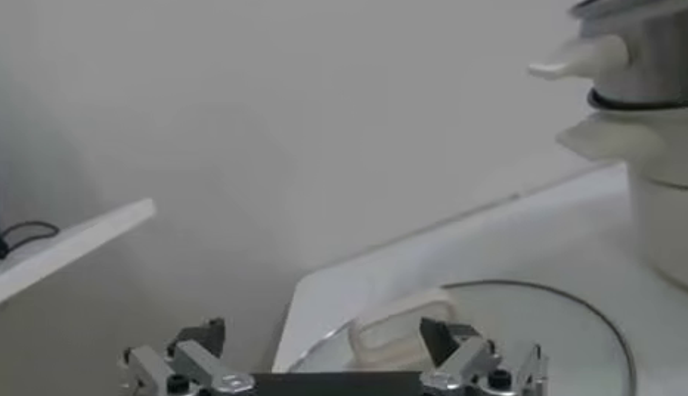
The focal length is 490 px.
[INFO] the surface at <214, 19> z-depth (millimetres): 650
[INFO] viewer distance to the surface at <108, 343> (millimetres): 779
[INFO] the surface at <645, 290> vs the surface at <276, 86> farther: surface at <276, 86>
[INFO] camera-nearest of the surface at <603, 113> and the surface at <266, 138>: surface at <603, 113>
